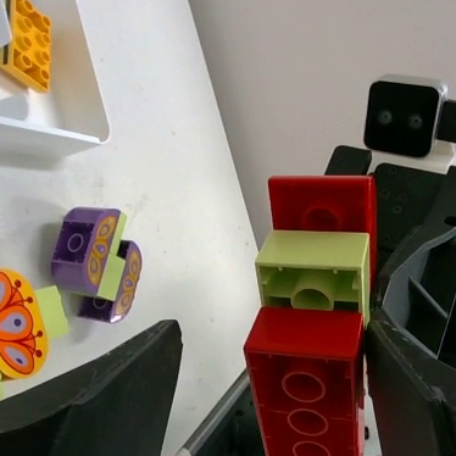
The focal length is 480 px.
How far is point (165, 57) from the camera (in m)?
0.585
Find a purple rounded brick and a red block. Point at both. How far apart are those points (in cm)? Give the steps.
Purple rounded brick: at (84, 240), depth: about 32.4 cm
Red block: at (304, 363), depth: about 13.0 cm
Gap in the image plane: about 15.5 cm
Depth gap = 32.4 - 13.0 = 19.4 cm
Total distance = sqrt(gap in the image plane^2 + depth gap^2) = sqrt(15.5^2 + 19.4^2) = 24.8 cm
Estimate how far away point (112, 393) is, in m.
0.095
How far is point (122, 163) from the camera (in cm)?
45.3
